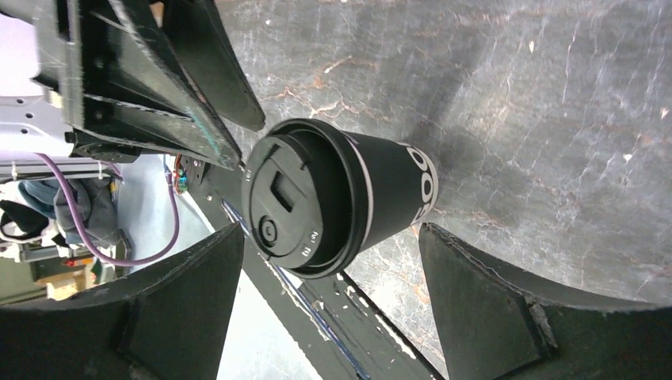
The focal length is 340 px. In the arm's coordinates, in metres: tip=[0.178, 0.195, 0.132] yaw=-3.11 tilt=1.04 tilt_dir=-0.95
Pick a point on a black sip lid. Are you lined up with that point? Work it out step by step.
Black sip lid: at (297, 203)
Spot straight below the gripper: (361, 223)
Offset right in the picture ≈ -0.024 m
Offset up in the picture ≈ 0.009 m
Picture right, in the arm's axes = (cos(yaw), sin(yaw)) = (cos(-3.11), sin(-3.11)) = (-1.000, -0.032)
Picture up, in the arm's axes = (-sin(yaw), cos(yaw)) = (0.032, -1.000)
Move = offset right × picture right + offset up × picture up = -0.024 × (-1.000, -0.032) + 0.009 × (0.032, -1.000) = (0.024, -0.008) m
Target = tip + move = (0.178, 0.195) + (0.024, -0.008) = (0.202, 0.187) m
Distance to move = √(0.024² + (-0.008)²) = 0.025 m
Lined up (within 0.02 m)? 0.025 ≥ 0.02, so no
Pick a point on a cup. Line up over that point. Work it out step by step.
Cup: at (341, 186)
Spot straight below the gripper: (361, 223)
Offset right in the picture ≈ -0.007 m
Offset up in the picture ≈ 0.017 m
Picture right, in the arm's axes = (cos(yaw), sin(yaw)) = (cos(-3.11), sin(-3.11)) = (-1.000, -0.032)
Picture up, in the arm's axes = (-sin(yaw), cos(yaw)) = (0.032, -1.000)
Move = offset right × picture right + offset up × picture up = -0.007 × (-1.000, -0.032) + 0.017 × (0.032, -1.000) = (0.008, -0.017) m
Target = tip + move = (0.178, 0.195) + (0.008, -0.017) = (0.186, 0.178) m
Distance to move = √(0.008² + (-0.017)²) = 0.019 m
Already lined up (within 0.02 m)? 0.019 < 0.02, so yes
